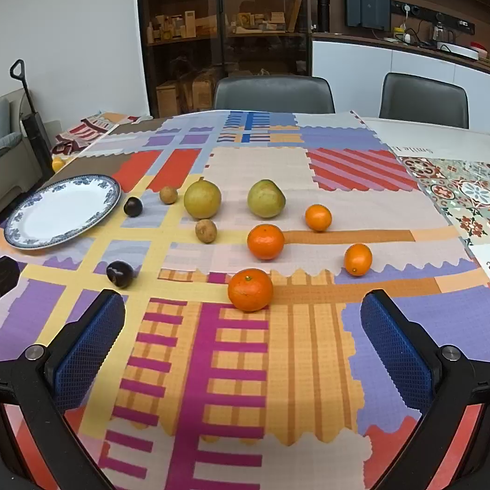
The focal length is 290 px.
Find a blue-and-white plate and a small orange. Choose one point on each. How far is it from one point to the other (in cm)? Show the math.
Blue-and-white plate: pixel (66, 207), depth ≈ 41.8 cm
Small orange: pixel (250, 287), depth ≈ 24.3 cm
Gap across the image ≈ 31.1 cm
Depth gap = 41.8 - 24.3 = 17.5 cm
Total distance = sqrt(gap across the image^2 + depth gap^2) = sqrt(31.1^2 + 17.5^2) = 35.7 cm
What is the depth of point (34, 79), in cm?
158.4
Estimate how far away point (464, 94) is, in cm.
79.1
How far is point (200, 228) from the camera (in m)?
0.33
